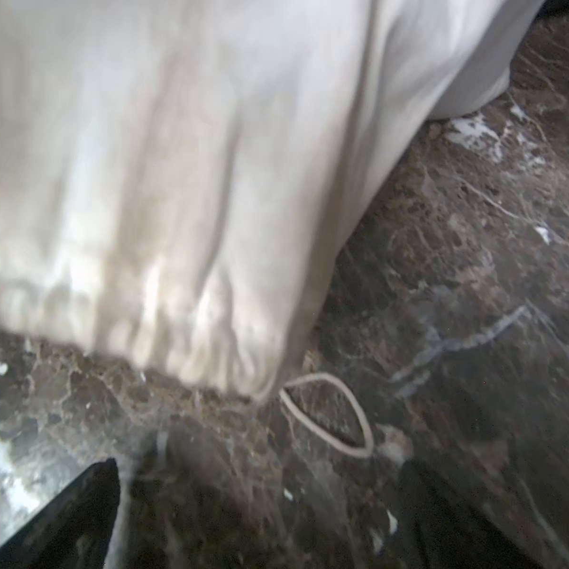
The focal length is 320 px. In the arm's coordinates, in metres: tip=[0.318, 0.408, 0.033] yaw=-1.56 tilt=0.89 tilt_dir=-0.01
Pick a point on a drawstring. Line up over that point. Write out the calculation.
Drawstring: pixel (355, 451)
Spot straight below the gripper: (254, 470)
Gap right in the image ≈ 0.036 m
Gap up in the image ≈ 0.006 m
Image right, in the arm's axes = (cos(yaw), sin(yaw)) = (cos(-1.56), sin(-1.56)) = (0.011, -1.000)
Image up, in the arm's axes = (-sin(yaw), cos(yaw)) = (1.000, 0.011)
Move = gap right * image right + gap up * image up = 0.036 * (0.011, -1.000) + 0.006 * (1.000, 0.011) = (0.006, -0.036) m
New position = tip + move = (0.318, 0.408) + (0.006, -0.036) = (0.324, 0.372) m
Distance to move = sqrt(0.006^2 + (-0.036)^2) = 0.036 m
Lined up before moving (within 0.02 m)? 0.036 >= 0.02, so no
